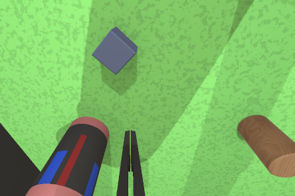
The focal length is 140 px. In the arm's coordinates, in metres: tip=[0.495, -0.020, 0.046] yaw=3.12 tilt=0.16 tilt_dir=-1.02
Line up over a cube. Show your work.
Cube: at (115, 50)
Where the gripper would land: (135, 85)
Error right in the picture ≈ -0.017 m
Error up in the picture ≈ 0.053 m
Picture right, in the arm's axes = (cos(yaw), sin(yaw)) = (cos(3.12), sin(3.12)) = (-1.000, 0.022)
Picture up, in the arm's axes = (-sin(yaw), cos(yaw)) = (-0.022, -1.000)
Move = error right * picture right + error up * picture up = -0.017 * (-1.000, 0.022) + 0.053 * (-0.022, -1.000) = (0.016, -0.053) m
Target = tip + move = (0.495, -0.020) + (0.016, -0.053) = (0.511, -0.073) m
Length of the move = sqrt(0.016^2 + (-0.053)^2) = 0.055 m
Lined up already (within 0.02 m)? 0.055 >= 0.02, so no
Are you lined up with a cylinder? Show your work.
Cylinder: at (272, 146)
Where the gripper would land: (135, 85)
Error right in the picture ≈ 0.145 m
Error up in the picture ≈ -0.042 m
Picture right, in the arm's axes = (cos(yaw), sin(yaw)) = (cos(3.12), sin(3.12)) = (-1.000, 0.022)
Picture up, in the arm's axes = (-sin(yaw), cos(yaw)) = (-0.022, -1.000)
Move = error right * picture right + error up * picture up = 0.145 * (-1.000, 0.022) + (-0.042) * (-0.022, -1.000) = (-0.144, 0.045) m
Target = tip + move = (0.495, -0.020) + (-0.144, 0.045) = (0.351, 0.025) m
Length of the move = sqrt((-0.144)^2 + 0.045^2) = 0.151 m
Lined up (within 0.02 m)? 0.151 >= 0.02, so no
